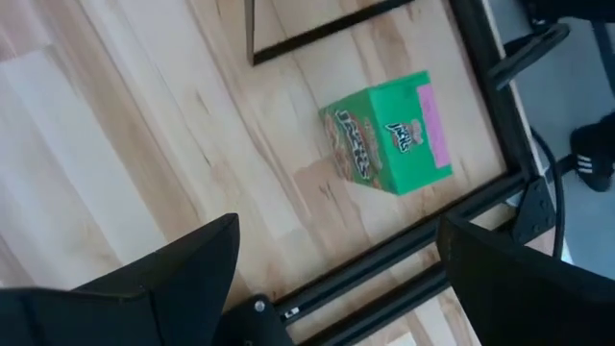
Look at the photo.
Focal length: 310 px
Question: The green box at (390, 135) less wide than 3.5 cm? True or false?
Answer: False.

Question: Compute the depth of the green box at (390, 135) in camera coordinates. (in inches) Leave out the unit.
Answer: 7.7

